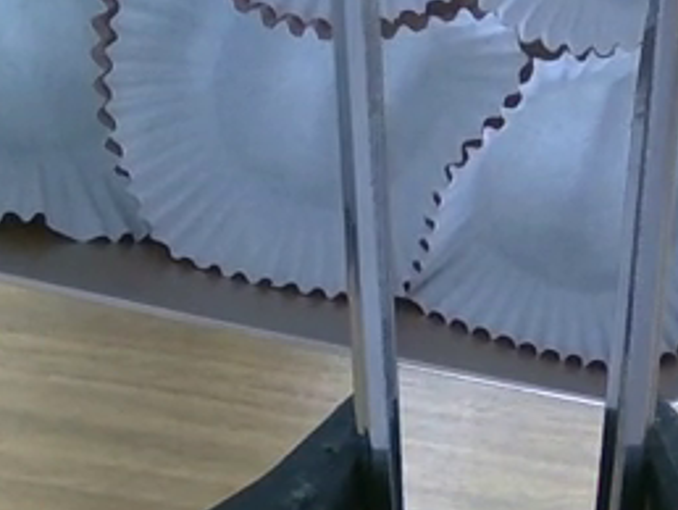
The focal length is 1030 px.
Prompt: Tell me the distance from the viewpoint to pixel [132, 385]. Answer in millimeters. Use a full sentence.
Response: In camera coordinates, pixel [132, 385] has a depth of 262 millimeters.

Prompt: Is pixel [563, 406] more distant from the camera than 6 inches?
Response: yes

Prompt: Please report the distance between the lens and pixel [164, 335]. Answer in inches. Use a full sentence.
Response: Relative to the camera, pixel [164, 335] sits at a depth of 10.1 inches.

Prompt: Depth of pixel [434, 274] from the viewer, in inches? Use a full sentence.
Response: Relative to the camera, pixel [434, 274] sits at a depth of 8.8 inches.

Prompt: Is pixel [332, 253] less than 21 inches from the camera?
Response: yes

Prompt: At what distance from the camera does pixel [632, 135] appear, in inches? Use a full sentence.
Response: From the viewpoint of this photo, pixel [632, 135] is 8.1 inches away.

